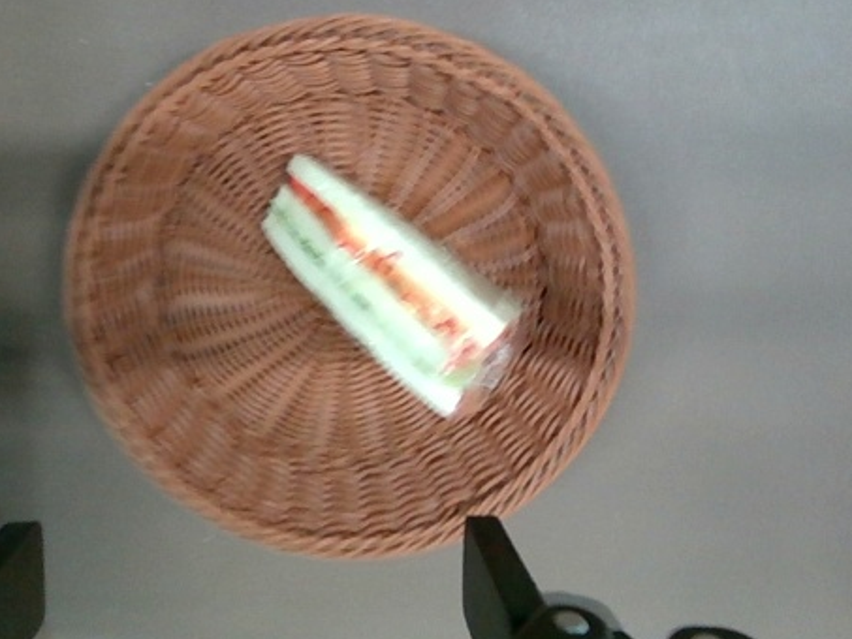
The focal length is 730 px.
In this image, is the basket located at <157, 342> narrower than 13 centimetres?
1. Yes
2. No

2. No

